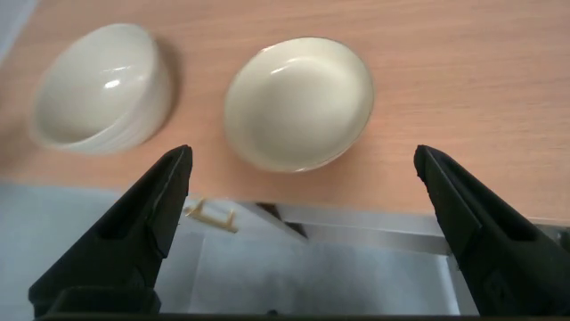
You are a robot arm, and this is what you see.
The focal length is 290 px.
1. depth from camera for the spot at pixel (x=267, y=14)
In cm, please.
In this image, the depth of the spot at pixel (x=267, y=14) is roughly 35.4 cm.
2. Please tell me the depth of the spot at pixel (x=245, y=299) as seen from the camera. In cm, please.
The z-distance from the camera to the spot at pixel (x=245, y=299) is 98.8 cm.
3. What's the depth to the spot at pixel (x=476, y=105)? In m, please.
In camera coordinates, the spot at pixel (x=476, y=105) has a depth of 0.244 m.
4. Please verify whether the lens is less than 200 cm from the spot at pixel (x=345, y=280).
yes
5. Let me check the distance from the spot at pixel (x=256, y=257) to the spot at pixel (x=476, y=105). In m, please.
Taking depth into account, the spot at pixel (x=256, y=257) and the spot at pixel (x=476, y=105) are 0.905 m apart.
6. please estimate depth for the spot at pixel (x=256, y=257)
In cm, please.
From the viewpoint of this photo, the spot at pixel (x=256, y=257) is 102.2 cm away.
